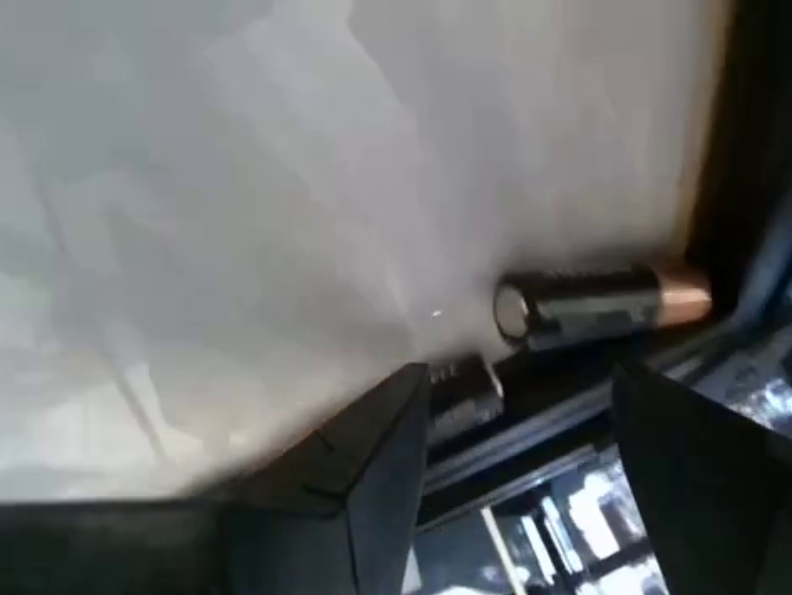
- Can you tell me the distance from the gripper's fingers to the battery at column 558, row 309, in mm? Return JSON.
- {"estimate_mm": 20}
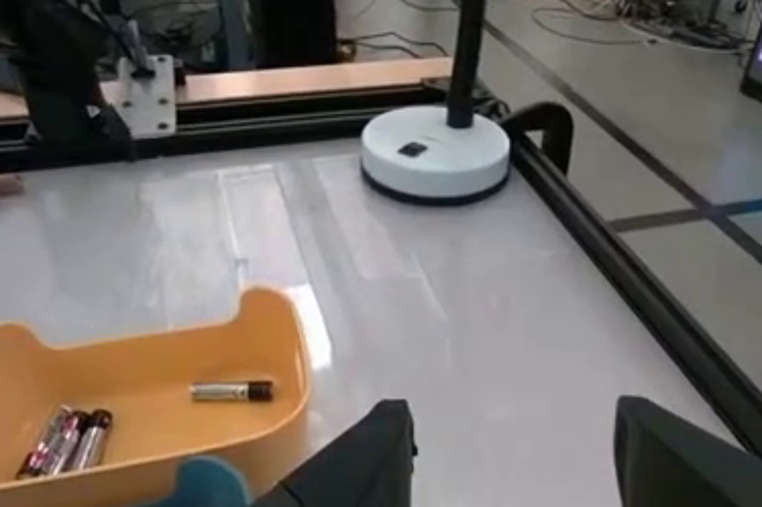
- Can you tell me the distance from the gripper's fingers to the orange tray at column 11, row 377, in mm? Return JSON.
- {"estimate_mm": 305}
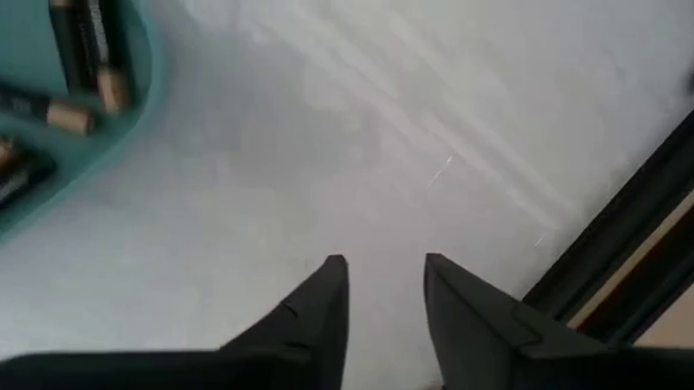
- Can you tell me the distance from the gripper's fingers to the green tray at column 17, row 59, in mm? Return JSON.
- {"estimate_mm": 162}
